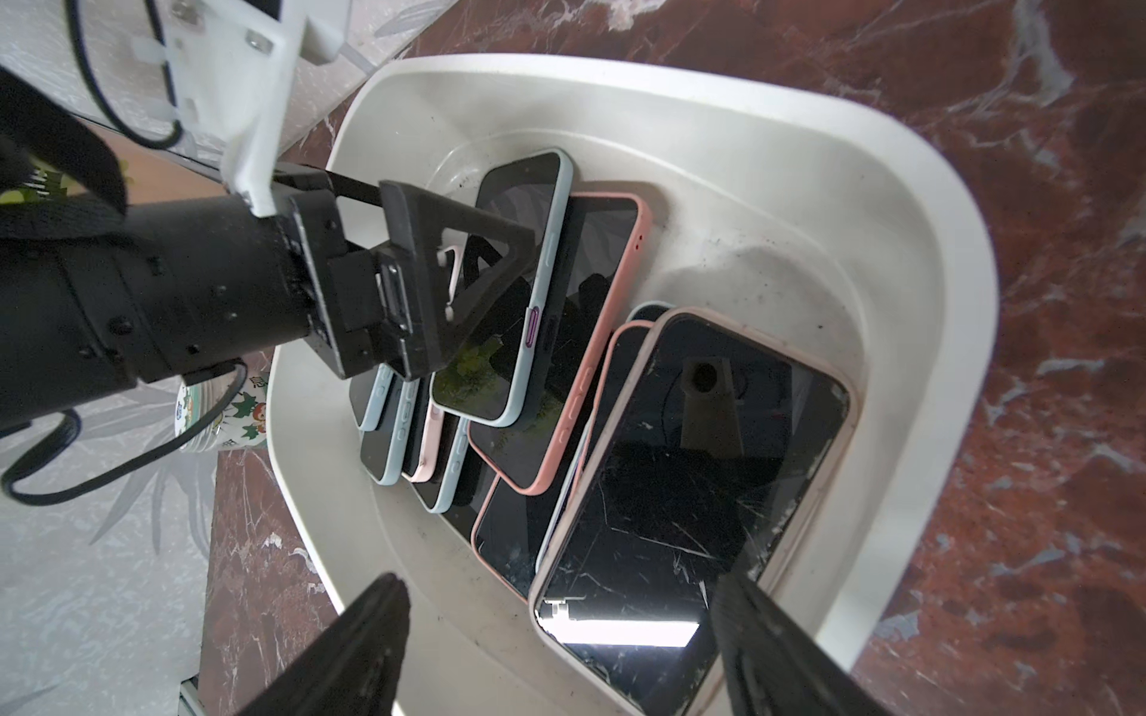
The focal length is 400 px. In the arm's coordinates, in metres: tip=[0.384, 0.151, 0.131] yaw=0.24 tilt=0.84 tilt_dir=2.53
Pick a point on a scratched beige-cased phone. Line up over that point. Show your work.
Scratched beige-cased phone: pixel (694, 472)
Going straight down, the gripper lands at: (685, 518)
Offset right in the picture ≈ 0.004 m
Offset up in the picture ≈ 0.017 m
Picture right, in the arm's axes = (cos(yaw), sin(yaw)) = (cos(0.24), sin(0.24)) = (0.971, 0.238)
Picture up, in the arm's axes = (-sin(yaw), cos(yaw)) = (-0.238, 0.971)
Move = offset right · picture right + offset up · picture up = 0.004 · (0.971, 0.238) + 0.017 · (-0.238, 0.971) = (0.000, 0.017) m
New position = tip + move = (0.384, 0.151) + (0.000, 0.017) = (0.384, 0.168) m
Length of the move = √(0.000² + 0.017²) = 0.017 m
Lined up already (within 0.02 m)? 0.017 < 0.02, so yes
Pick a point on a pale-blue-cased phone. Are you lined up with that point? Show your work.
Pale-blue-cased phone: pixel (527, 185)
Going straight down, the gripper lands at: (685, 518)
Offset right in the picture ≈ -0.089 m
Offset up in the picture ≈ 0.163 m
Picture right, in the arm's axes = (cos(yaw), sin(yaw)) = (cos(0.24), sin(0.24)) = (0.971, 0.238)
Picture up, in the arm's axes = (-sin(yaw), cos(yaw)) = (-0.238, 0.971)
Move = offset right · picture right + offset up · picture up = -0.089 · (0.971, 0.238) + 0.163 · (-0.238, 0.971) = (-0.125, 0.137) m
New position = tip + move = (0.384, 0.151) + (-0.125, 0.137) = (0.259, 0.288) m
Length of the move = √((-0.125)² + 0.137²) = 0.185 m
Lined up (within 0.02 m)? 0.185 ≥ 0.02, so no
